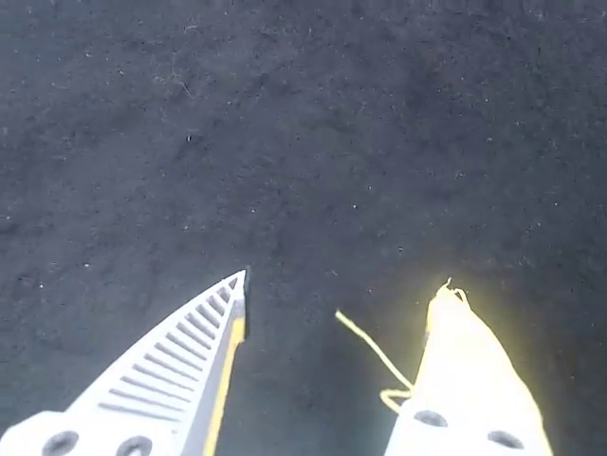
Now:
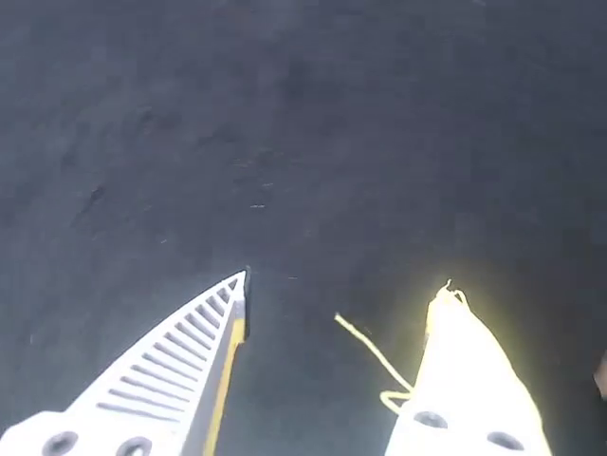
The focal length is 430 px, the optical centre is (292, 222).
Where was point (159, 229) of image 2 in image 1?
[244, 193]
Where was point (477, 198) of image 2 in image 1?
[578, 266]
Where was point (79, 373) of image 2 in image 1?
[121, 313]
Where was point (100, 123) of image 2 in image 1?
[214, 65]
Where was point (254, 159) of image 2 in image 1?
[361, 153]
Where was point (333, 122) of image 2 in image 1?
[453, 141]
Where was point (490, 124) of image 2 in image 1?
out of view
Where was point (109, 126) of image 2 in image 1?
[222, 72]
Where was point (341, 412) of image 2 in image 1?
[378, 438]
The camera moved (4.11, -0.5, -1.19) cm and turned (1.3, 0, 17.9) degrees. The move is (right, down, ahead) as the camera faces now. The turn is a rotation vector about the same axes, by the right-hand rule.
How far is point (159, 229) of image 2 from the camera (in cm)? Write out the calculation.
Same point in image 1: (244, 193)
Lens distortion: small
Without the rotation = (244, 193) rotated by (-1.3, 0, -17.9) degrees = (239, 219)
Shift in x = 239 - 159 = 80 px
Pixels from centre = 239 - 292 = -53 px
Depth = (focal length · move right - pixels from centre · move ahead) / shift = (430 · 4.11 - (-53) · (-1.19)) / 80 = (1767.3 - 63.07) / 80 = 1704.23 / 80 = 21.3 cm
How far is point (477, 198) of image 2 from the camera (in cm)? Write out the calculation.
Same point in image 1: (578, 266)
Lens distortion: small
Without the rotation = (578, 266) rotated by (-1.3, 0, -17.9) degrees = (579, 186)
Shift in x = 579 - 477 = 102 px
Pixels from centre = 579 - 292 = 287 px
Depth = (focal length · move right - pixels from centre · move ahead) / shift = (430 · 4.11 - 287 · (-1.19)) / 102 = (1767.3 - (-341.53)) / 102 = 2108.83 / 102 = 20.7 cm
